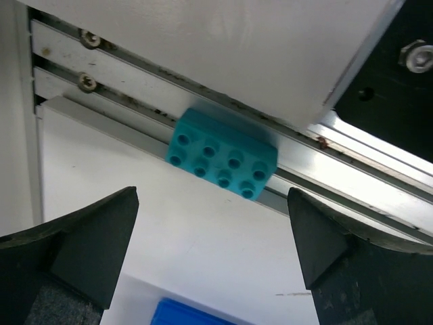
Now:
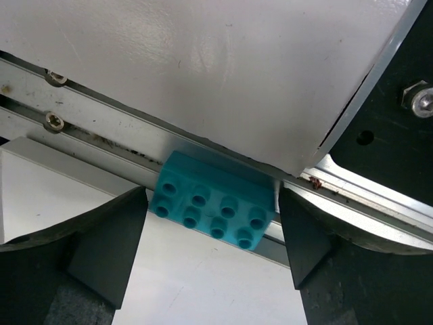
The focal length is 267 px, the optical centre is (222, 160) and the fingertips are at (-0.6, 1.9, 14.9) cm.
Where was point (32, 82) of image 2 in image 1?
[69, 44]
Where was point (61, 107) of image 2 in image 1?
[94, 68]
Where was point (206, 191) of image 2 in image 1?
[216, 144]
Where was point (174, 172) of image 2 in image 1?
[189, 126]
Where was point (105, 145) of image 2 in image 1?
[132, 105]
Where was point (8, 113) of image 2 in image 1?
[47, 74]
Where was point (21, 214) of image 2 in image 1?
[59, 164]
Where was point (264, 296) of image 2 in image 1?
[270, 245]
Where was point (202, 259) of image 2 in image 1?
[217, 209]
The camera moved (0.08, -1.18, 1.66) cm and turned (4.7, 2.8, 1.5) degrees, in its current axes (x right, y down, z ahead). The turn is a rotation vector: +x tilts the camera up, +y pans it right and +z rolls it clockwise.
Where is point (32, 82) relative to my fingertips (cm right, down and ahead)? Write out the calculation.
In image 1: (69, 44)
Lens distortion: small
Corrected for the turn = (69, 44) rotated by (-4.7, -2.8, -1.5) degrees = (54, 70)
Parallax in x = 54 - 32 = 22 px
Pixels from centre = 54 - 222 = -168 px
Depth = (focal length * move right - pixels from centre * move ahead) / parallax = (267 * 0.08 - (-168) * 1.66) / 22 = (21.36 - (-278.88)) / 22 = 300.24 / 22 = 13.6 cm
Right of the camera ≈ -9.8 cm
Down from the camera ≈ -4.1 cm
From the fingertips = (right, down, depth) - fingertips = (-9.8, -4.1, 13.6) - (-0.6, 1.9, 14.9) = (-9.2, -6.0, -1.3) cm
Between the fingers? no
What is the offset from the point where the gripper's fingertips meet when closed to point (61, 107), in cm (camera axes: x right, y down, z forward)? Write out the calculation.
In image 1: (94, 68)
Lens distortion: small
Corrected for the turn = (94, 68) rotated by (-4.7, -2.8, -1.5) degrees = (79, 93)
Parallax in x = 79 - 61 = 18 px
Pixels from centre = 79 - 222 = -143 px
Depth = (focal length * move right - pixels from centre * move ahead) / parallax = (267 * 0.08 - (-143) * 1.66) / 18 = (21.36 - (-237.38)) / 18 = 258.74 / 18 = 14.4 cm
Right of the camera ≈ -8.9 cm
Down from the camera ≈ -2.9 cm
From the fingertips = (right, down, depth) - fingertips = (-8.9, -2.9, 14.4) - (-0.6, 1.9, 14.9) = (-8.3, -4.8, -0.5) cm
Between the fingers? no
